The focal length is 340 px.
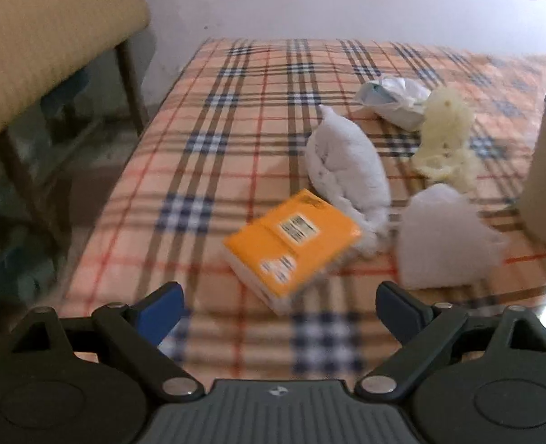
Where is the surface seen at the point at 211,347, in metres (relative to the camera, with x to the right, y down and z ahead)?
(-0.035, 0.071, 0.182)

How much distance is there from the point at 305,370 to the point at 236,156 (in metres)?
0.204

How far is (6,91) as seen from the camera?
1.450 feet

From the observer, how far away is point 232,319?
195 mm

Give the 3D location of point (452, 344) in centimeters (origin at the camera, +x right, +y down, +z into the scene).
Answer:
(4.8, 3.3, 7.7)

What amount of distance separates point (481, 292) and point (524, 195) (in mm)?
104

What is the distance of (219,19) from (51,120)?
0.822 m

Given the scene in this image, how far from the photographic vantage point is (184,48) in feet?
3.306

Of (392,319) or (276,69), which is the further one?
(276,69)

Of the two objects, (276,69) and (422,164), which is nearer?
(422,164)

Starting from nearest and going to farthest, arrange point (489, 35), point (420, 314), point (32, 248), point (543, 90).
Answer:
point (420, 314), point (543, 90), point (32, 248), point (489, 35)

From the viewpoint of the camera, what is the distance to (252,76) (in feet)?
1.466

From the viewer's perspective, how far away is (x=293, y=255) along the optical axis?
19.7 cm

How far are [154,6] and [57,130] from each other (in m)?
0.668

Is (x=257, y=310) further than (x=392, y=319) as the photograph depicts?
Yes

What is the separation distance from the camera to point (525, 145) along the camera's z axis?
312 mm

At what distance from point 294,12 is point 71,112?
90.5cm

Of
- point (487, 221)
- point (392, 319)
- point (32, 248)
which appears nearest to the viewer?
point (392, 319)

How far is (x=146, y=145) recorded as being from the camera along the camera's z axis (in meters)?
0.323

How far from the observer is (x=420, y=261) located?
200mm

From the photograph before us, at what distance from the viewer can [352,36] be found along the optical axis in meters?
0.952

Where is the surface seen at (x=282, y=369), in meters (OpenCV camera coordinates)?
(0.005, 0.081, 0.173)

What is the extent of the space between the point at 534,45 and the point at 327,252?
51.92 inches
